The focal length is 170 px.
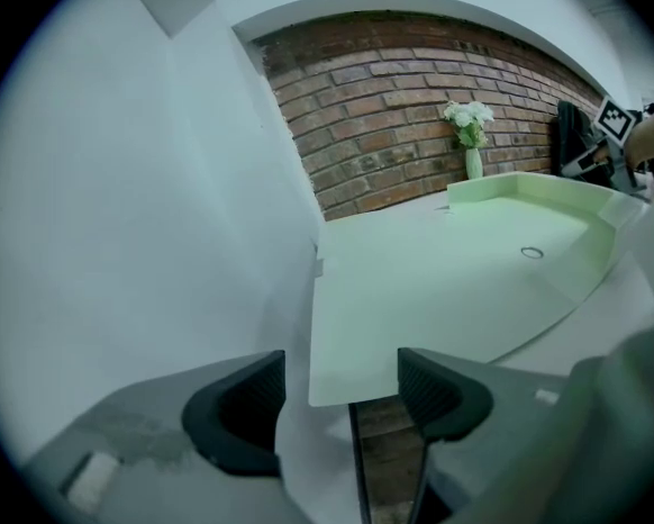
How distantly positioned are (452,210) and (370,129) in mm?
345

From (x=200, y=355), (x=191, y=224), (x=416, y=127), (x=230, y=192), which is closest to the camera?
(x=200, y=355)

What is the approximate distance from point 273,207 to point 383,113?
457 millimetres

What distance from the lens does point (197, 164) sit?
0.146 meters

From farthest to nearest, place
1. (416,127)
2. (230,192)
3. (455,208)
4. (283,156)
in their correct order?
(416,127) > (283,156) > (455,208) > (230,192)

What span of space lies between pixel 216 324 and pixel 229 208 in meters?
0.133

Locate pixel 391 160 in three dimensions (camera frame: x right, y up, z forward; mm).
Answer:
(196, 319, 460)

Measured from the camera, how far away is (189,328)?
10.4cm

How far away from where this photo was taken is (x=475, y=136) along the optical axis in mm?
328

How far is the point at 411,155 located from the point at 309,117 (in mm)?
334

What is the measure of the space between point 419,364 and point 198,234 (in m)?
0.194

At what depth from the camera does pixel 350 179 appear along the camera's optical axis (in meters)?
0.492

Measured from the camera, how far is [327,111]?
40.9 cm

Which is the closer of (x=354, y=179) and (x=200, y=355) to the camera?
(x=200, y=355)

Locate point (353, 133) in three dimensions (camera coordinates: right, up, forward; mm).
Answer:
(73, 385, 433)

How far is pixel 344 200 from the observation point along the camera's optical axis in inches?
20.44

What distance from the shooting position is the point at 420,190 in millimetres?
494

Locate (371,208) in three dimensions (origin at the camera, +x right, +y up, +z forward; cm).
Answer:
(14.3, 17.5, 52.8)

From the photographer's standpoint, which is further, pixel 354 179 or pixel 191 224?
pixel 354 179

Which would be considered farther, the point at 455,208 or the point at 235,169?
the point at 455,208

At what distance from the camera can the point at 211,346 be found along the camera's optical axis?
117 millimetres

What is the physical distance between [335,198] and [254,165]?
30.7cm

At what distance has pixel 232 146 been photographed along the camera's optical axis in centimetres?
20.7
